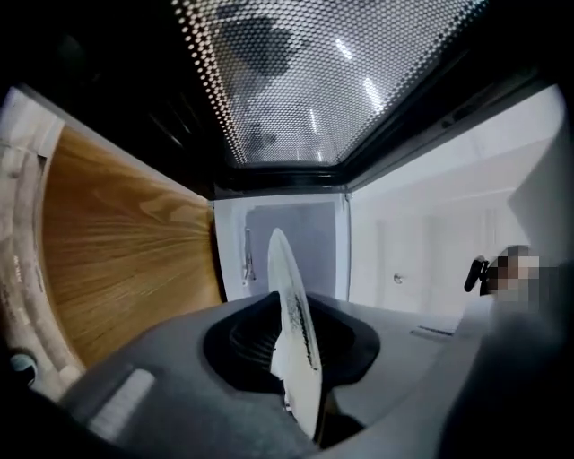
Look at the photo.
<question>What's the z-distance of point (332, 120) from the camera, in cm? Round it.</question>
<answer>8</answer>
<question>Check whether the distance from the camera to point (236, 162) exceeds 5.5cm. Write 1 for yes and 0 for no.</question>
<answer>1</answer>
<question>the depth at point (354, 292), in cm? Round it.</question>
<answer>25</answer>
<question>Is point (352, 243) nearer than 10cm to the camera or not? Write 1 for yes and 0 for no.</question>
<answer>0</answer>
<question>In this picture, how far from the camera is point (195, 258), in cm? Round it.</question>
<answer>17</answer>
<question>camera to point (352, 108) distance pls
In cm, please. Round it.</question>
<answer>7</answer>
